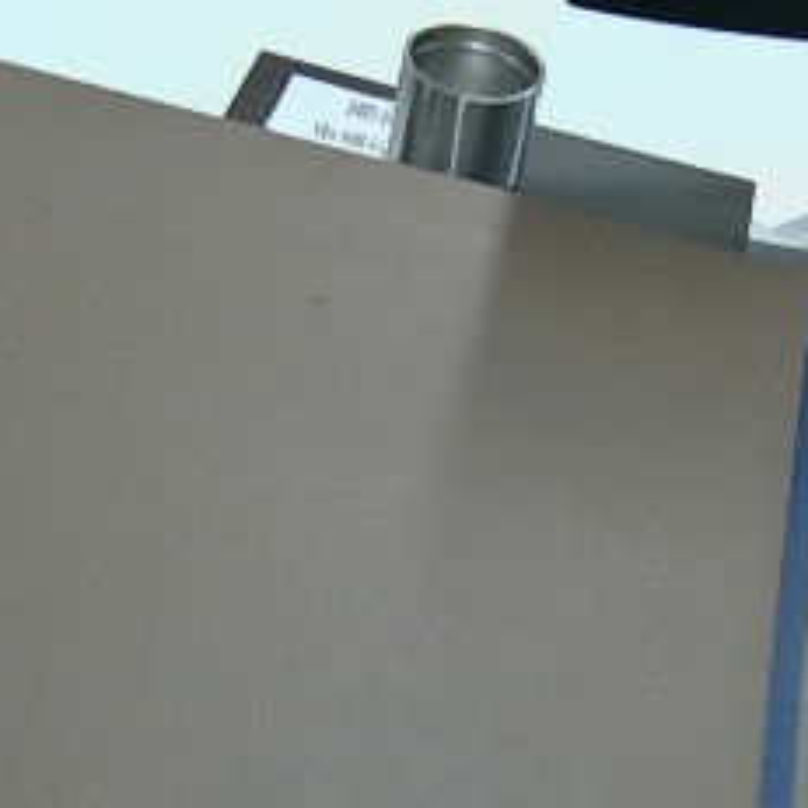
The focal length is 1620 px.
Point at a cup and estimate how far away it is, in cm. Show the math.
Position in the image: (473, 82)
Endpoints: (400, 87), (533, 116)
Size in the image = sqrt((533 - 400)**2 + (116 - 87)**2) = 136 px
Real size ~ 5.3 cm
Distance from the camera = focal length * real size / size in the image = 1620 * 5.3 / 136 = 63.1 cm
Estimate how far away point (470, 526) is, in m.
0.495
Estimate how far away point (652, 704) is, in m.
0.462
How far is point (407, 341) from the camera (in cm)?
54.7
